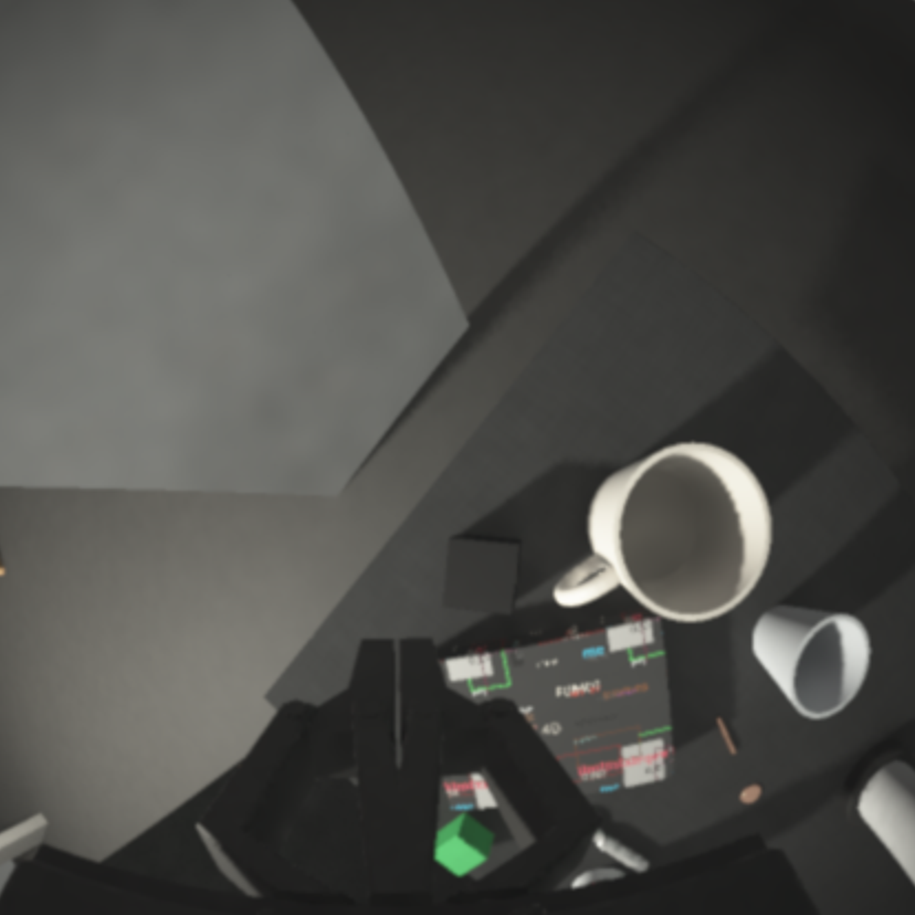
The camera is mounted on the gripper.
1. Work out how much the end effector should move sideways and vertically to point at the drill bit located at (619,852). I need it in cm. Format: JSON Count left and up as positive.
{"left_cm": -18.8, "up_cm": -28.7}
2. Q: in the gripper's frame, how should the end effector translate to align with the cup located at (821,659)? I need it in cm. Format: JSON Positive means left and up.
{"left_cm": -30.4, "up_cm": -9.5}
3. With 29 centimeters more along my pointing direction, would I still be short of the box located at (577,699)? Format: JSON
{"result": false}
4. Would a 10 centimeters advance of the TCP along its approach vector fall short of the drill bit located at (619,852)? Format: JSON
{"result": false}
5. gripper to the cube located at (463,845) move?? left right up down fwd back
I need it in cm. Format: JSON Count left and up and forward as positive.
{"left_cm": -5.4, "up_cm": -27.6, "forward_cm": 10.7}
